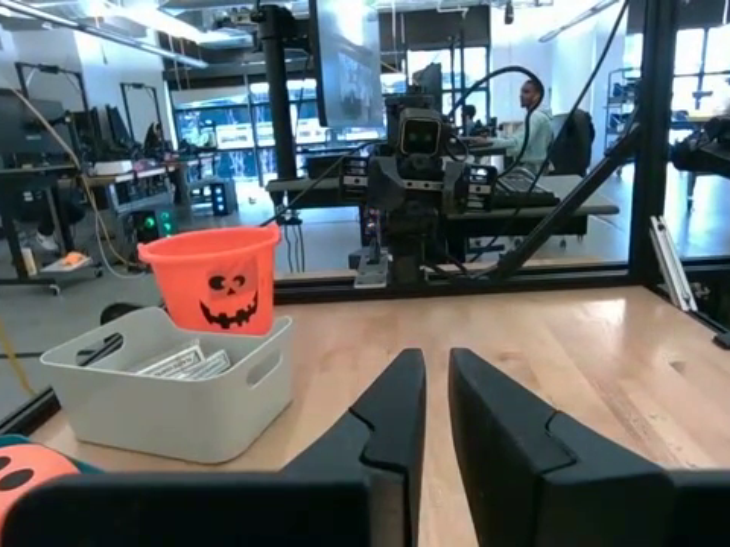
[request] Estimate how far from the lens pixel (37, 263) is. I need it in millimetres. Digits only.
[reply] 4175
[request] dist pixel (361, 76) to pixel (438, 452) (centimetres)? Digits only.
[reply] 101.3
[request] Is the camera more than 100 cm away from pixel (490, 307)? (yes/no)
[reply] No
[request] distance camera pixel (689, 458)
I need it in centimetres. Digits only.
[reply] 35.7
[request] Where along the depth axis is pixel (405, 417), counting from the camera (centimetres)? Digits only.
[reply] 7.2
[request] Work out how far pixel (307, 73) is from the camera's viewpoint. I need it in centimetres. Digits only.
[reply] 118.9
